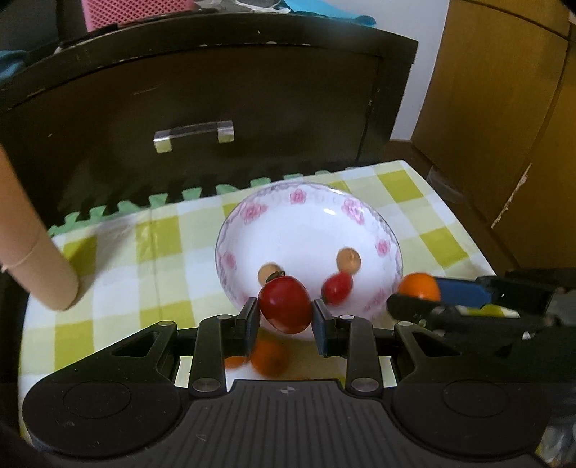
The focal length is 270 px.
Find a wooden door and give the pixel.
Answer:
(504, 108)

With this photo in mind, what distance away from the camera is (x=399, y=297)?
0.529 feet

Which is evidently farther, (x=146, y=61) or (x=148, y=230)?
(x=148, y=230)

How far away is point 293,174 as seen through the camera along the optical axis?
1.206 feet

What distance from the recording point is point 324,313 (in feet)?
0.416

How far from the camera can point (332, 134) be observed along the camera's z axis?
337 mm

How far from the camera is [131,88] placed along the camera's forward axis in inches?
8.32

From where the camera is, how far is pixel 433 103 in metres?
0.719

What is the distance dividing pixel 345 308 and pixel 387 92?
278 millimetres

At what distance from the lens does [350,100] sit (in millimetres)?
301

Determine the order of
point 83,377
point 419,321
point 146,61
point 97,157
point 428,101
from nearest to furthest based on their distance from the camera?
1. point 83,377
2. point 419,321
3. point 146,61
4. point 97,157
5. point 428,101

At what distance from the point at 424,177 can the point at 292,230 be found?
30.53 inches

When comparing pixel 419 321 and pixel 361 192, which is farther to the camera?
pixel 361 192

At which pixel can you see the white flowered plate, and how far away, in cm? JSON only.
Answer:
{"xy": [298, 202], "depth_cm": 31.3}

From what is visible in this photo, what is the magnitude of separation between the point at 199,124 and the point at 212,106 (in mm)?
26

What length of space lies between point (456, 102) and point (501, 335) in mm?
838

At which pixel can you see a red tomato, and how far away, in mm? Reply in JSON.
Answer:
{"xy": [285, 305], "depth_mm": 143}

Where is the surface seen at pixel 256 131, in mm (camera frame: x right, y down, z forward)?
(-37, -135, 305)

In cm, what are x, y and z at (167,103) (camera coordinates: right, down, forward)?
(-13.0, -15.1, 24.2)

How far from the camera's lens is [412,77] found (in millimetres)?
690
